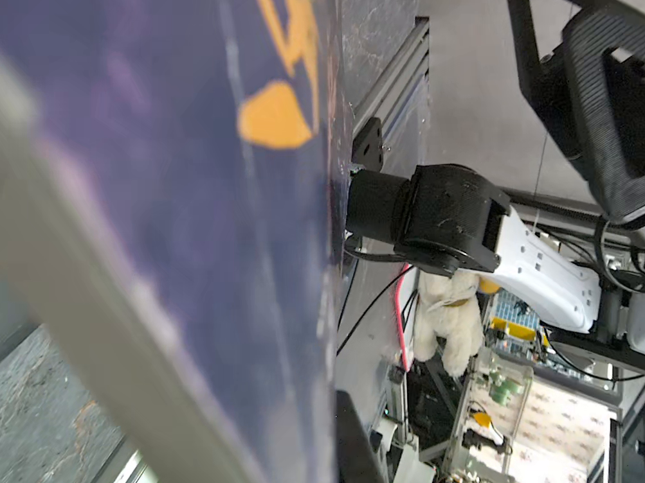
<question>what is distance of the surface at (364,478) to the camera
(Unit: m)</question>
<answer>0.078m</answer>
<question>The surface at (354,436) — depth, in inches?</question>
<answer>3.4in</answer>
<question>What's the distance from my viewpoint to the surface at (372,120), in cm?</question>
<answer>47.4cm</answer>
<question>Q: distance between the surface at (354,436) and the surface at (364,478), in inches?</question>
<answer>0.4in</answer>
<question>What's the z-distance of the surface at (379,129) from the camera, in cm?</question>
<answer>48.5cm</answer>
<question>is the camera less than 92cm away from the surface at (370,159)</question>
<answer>yes</answer>
